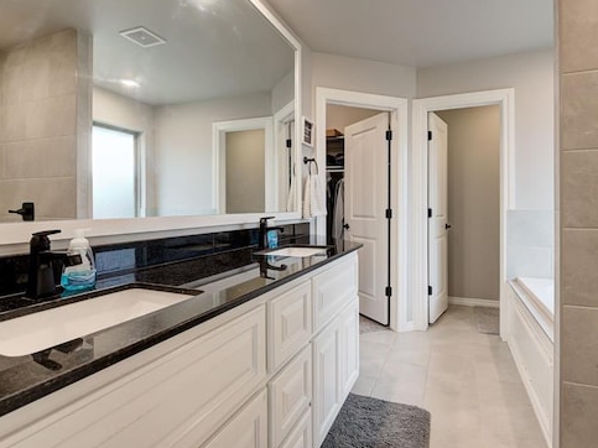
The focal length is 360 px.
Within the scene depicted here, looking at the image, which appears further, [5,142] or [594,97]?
[594,97]

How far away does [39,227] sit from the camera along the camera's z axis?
1.08 meters

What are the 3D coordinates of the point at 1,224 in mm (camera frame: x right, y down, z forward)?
(-792, -1, 999)

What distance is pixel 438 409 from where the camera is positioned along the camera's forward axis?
209 cm

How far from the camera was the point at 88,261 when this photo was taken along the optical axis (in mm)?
1063

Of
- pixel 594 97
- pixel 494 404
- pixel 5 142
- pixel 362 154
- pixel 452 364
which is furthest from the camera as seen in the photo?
pixel 362 154

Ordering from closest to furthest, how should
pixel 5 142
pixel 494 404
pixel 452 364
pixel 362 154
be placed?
1. pixel 5 142
2. pixel 494 404
3. pixel 452 364
4. pixel 362 154

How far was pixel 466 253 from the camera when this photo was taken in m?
4.18

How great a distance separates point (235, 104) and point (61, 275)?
1269 mm

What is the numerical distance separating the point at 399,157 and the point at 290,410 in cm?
249

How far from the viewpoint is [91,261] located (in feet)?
3.51

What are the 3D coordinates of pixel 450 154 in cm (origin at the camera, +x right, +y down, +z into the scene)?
(178, -83, 418)

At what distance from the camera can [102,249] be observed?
4.11ft

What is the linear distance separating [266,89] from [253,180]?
1.91ft

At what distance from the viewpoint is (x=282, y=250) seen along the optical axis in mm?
2184

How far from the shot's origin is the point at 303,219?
2.76 meters

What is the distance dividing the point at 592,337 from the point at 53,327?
5.47 ft

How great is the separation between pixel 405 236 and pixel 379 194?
18.2 inches

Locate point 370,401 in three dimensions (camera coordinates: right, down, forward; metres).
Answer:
(0.43, 1.04, 2.17)

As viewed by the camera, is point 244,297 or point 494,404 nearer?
point 244,297

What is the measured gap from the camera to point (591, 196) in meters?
1.22

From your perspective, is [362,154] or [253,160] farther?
[362,154]

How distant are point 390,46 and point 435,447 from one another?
8.89 ft
